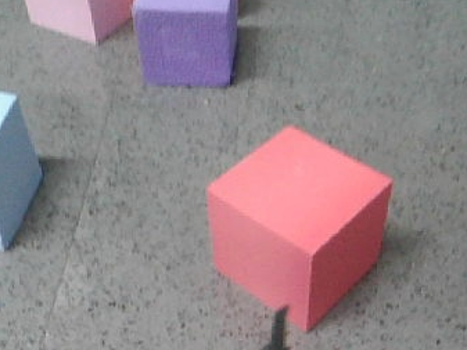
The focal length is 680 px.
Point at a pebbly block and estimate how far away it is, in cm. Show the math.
Location: (186, 2)
Endpoints: (135, 24), (236, 24)
Size in the image = 236 - 135 = 101 px
Physical size ≈ 6.3 cm
Distance = focal length * physical size / size in the image = 680 * 6.3 / 101 = 42.4 cm
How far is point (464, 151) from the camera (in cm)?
41.1
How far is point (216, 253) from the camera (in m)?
0.341
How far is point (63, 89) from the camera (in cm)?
45.9
